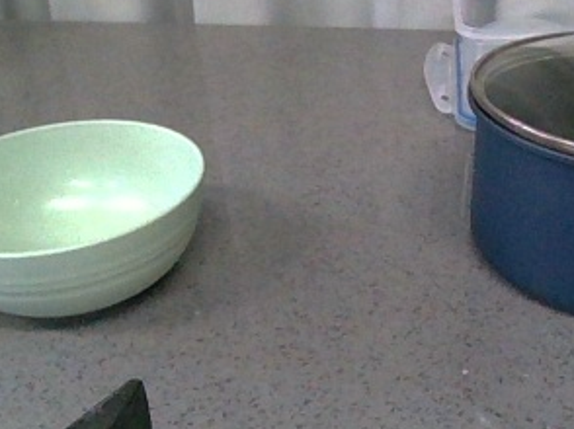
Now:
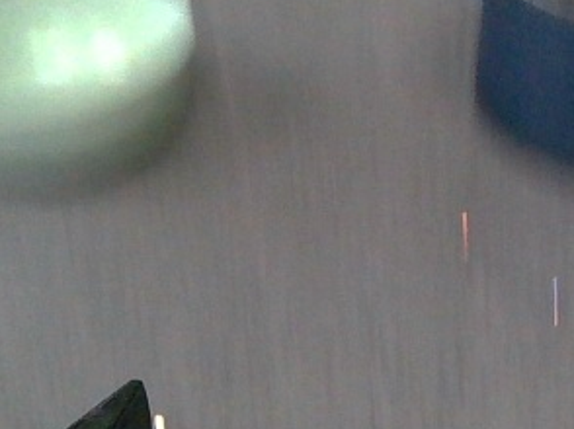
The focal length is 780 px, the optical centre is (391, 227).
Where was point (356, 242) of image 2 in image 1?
[357, 376]
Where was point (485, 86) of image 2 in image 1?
[481, 216]
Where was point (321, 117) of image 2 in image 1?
[322, 250]
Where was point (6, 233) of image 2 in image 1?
[15, 372]
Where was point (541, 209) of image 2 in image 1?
[539, 338]
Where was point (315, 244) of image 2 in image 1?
[317, 379]
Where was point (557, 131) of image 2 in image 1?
[552, 260]
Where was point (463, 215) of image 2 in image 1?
[462, 346]
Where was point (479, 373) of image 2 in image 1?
out of view
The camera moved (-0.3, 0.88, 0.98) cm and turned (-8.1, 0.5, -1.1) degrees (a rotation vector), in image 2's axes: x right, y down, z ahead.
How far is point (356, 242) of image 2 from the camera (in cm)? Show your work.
Same point in image 1: (357, 376)
Lens distortion: small
With the camera's turn undone = (357, 376) rotated by (8.1, -0.5, 1.1) degrees = (349, 263)
Disparity in y = 263 - 242 = 21 px
Pixels from centre = 263 - 227 = 36 px
Depth = (focal length · move down - pixels from centre · move ahead) / disparity = (780 · 0.88 - 36 · 0.98) / 21 = (686.4 - 35.28) / 21 = 651.12 / 21 = 31.0 cm
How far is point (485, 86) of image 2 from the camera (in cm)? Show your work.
Same point in image 1: (481, 216)
Lens distortion: small
With the camera's turn undone = (481, 216) rotated by (8.1, -0.5, 1.1) degrees = (476, 107)
Disparity in y = 107 - 86 = 21 px
Pixels from centre = 107 - 227 = -120 px
Depth = (focal length · move down - pixels from centre · move ahead) / disparity = (780 · 0.88 - (-120) · 0.98) / 21 = (686.4 - (-117.6)) / 21 = 804 / 21 = 38.3 cm
